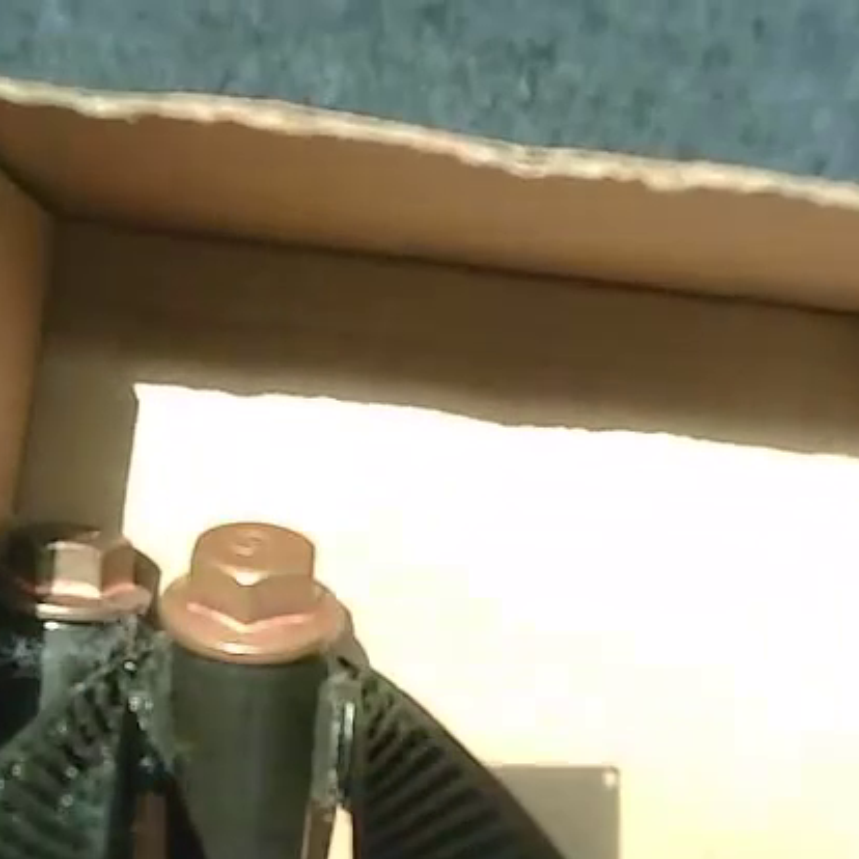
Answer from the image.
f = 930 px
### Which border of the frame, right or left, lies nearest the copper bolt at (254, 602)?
left

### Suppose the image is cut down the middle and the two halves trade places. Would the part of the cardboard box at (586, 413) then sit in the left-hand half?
yes

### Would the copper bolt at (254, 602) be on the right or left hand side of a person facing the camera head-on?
right

